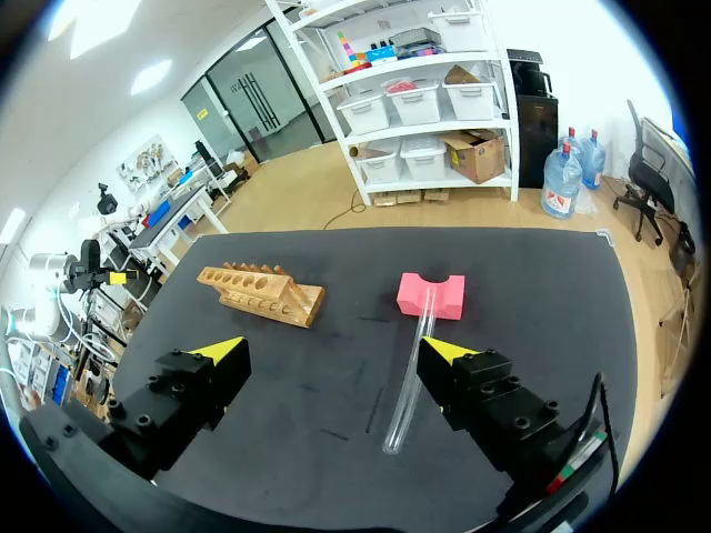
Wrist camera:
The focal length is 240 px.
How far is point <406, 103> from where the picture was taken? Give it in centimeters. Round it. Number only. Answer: 108
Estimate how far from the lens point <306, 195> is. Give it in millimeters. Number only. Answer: 2365
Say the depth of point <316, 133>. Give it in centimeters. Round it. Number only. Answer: 330
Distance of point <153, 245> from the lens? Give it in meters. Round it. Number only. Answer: 1.26
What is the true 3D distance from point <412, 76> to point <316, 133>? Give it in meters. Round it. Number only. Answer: 2.34
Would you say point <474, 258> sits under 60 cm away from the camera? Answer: yes
